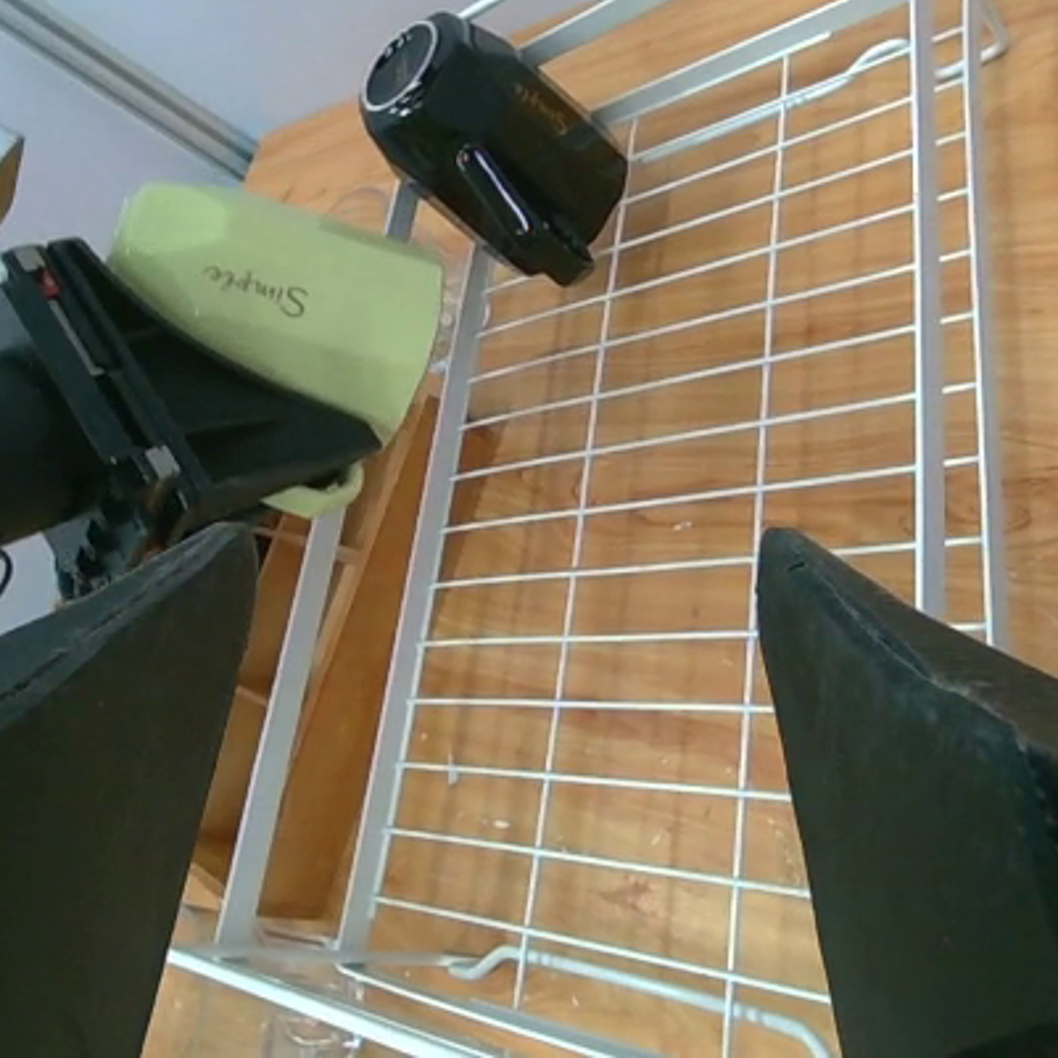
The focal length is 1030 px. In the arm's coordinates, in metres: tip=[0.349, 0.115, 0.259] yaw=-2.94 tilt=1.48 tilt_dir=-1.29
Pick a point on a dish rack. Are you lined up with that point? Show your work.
Dish rack: pixel (581, 874)
Spot straight below the gripper: (1041, 831)
Offset right in the image ≈ -0.177 m
Offset up in the image ≈ 0.008 m, ignoring height (the point only appears below the landing spot because of the viewpoint)
Image right, in the arm's axes = (cos(yaw), sin(yaw)) = (cos(-2.94), sin(-2.94)) = (-0.980, -0.200)
Image up, in the arm's axes = (-sin(yaw), cos(yaw)) = (0.200, -0.980)
Move = offset right × image right + offset up × image up = -0.177 × (-0.980, -0.200) + 0.008 × (0.200, -0.980) = (0.175, 0.028) m
Goal = tip + move = (0.349, 0.115) + (0.175, 0.028) = (0.524, 0.143) m
Length of the move = √(0.175² + 0.028²) = 0.177 m
Lined up (within 0.02 m)? 0.177 ≥ 0.02, so no
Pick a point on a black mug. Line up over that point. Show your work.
Black mug: pixel (463, 120)
Spot straight below the gripper: (1041, 831)
Offset right in the image ≈ -0.121 m
Offset up in the image ≈ 0.277 m
Image right, in the arm's axes = (cos(yaw), sin(yaw)) = (cos(-2.94), sin(-2.94)) = (-0.980, -0.200)
Image up, in the arm's axes = (-sin(yaw), cos(yaw)) = (0.200, -0.980)
Move = offset right × image right + offset up × image up = -0.121 × (-0.980, -0.200) + 0.277 × (0.200, -0.980) = (0.174, -0.247) m
Goal = tip + move = (0.349, 0.115) + (0.174, -0.247) = (0.523, -0.132) m
Length of the move = √(0.174² + (-0.247)²) = 0.302 m
Lined up to begin with (within 0.02 m)? 0.302 ≥ 0.02, so no
